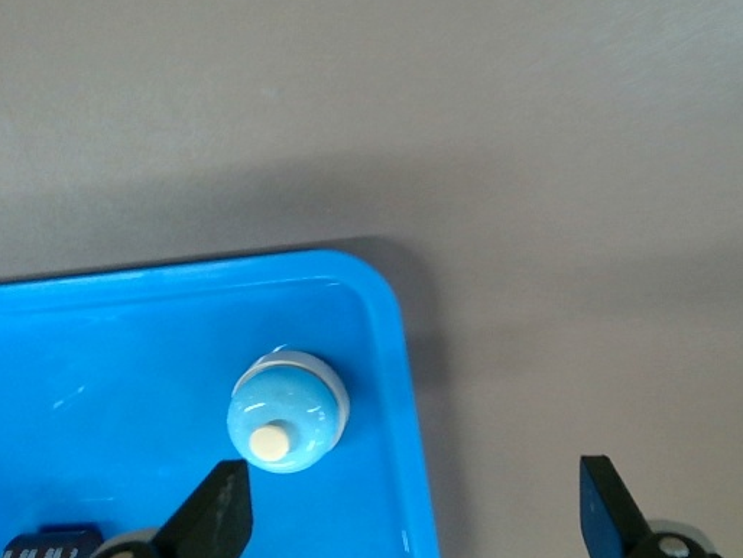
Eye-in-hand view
fingertip distance (the tray at <132, 350>) - 23 cm.
